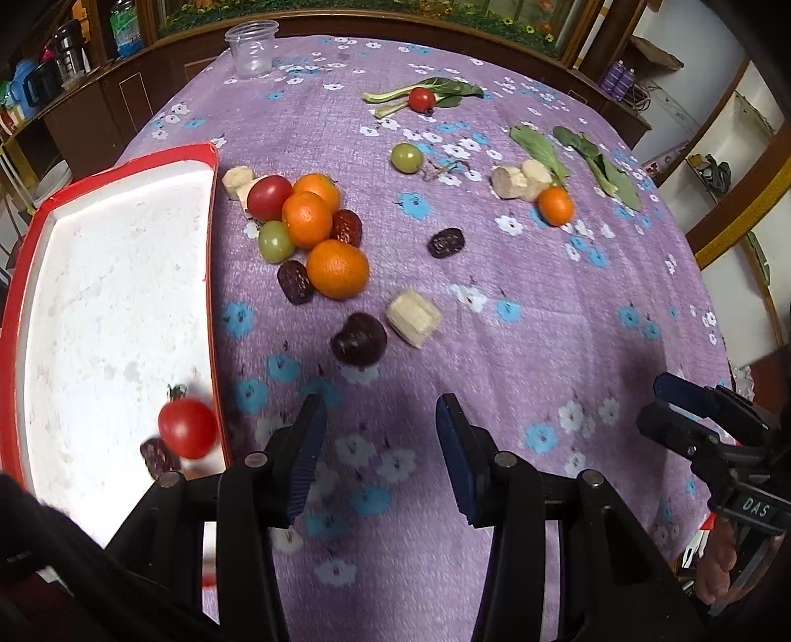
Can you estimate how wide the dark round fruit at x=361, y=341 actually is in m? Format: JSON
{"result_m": 0.026}
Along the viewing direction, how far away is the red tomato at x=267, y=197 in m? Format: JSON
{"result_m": 0.168}
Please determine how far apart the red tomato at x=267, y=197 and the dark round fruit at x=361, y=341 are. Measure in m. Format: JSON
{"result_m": 0.106}
